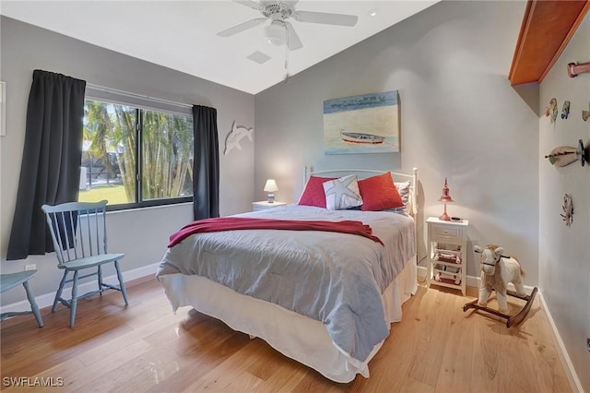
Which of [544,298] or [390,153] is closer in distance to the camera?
[544,298]

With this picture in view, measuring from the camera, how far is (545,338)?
80.9 inches

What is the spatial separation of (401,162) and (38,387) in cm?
363

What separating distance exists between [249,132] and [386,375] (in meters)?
3.86

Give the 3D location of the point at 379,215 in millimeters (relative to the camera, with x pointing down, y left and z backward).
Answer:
(188, -837, -2818)

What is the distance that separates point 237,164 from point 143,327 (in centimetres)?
274

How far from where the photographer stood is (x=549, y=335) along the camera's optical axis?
208cm

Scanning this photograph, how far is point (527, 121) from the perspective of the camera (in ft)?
8.96

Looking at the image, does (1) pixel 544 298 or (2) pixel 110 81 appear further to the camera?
(2) pixel 110 81

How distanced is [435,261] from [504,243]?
711 millimetres

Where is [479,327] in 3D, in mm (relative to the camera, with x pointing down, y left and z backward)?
(1023, -1439, -2211)

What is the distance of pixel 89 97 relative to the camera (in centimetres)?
285

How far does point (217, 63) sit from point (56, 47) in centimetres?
159

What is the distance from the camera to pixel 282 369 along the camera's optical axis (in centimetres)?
175

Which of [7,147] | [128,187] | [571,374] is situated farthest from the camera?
[128,187]

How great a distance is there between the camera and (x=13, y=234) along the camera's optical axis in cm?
240

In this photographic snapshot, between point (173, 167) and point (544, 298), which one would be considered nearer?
point (544, 298)

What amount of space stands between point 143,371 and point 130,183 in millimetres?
2246

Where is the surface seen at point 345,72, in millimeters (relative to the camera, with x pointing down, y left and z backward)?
(-1664, -674, -3811)

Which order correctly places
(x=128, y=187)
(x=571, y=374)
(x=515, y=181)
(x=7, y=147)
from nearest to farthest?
(x=571, y=374)
(x=7, y=147)
(x=515, y=181)
(x=128, y=187)

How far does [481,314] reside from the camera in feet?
7.93

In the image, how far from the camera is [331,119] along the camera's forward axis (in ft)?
12.8

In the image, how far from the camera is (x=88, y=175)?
9.85ft
